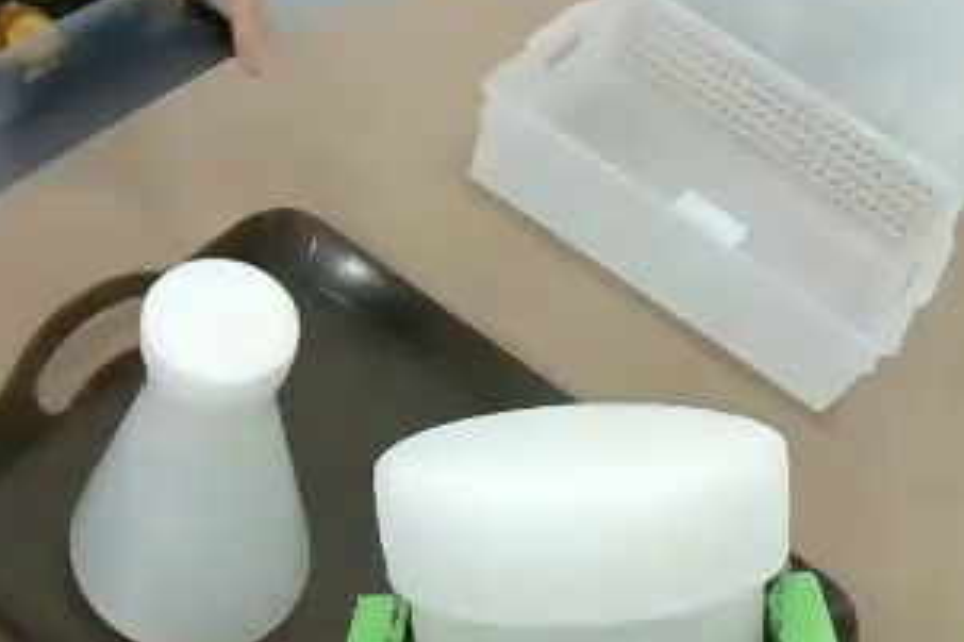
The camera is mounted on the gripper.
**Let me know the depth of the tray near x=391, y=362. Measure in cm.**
~60.2 cm.

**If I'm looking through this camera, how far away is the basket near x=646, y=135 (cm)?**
~81.2 cm.

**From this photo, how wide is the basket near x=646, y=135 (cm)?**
~29.1 cm.

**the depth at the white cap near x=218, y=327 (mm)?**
~366 mm.

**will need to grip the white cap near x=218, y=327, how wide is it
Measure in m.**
~0.052 m.

